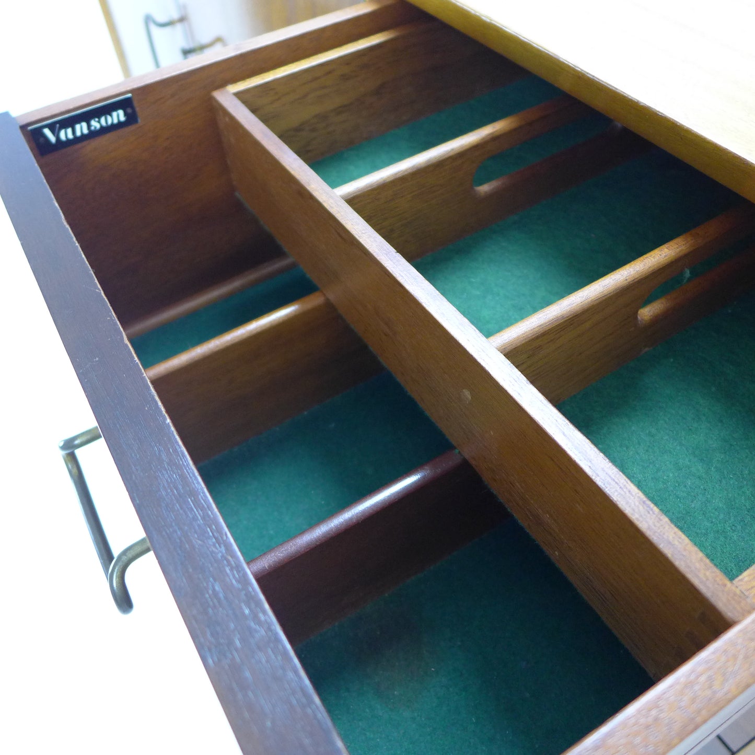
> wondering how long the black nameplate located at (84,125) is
2.0 in
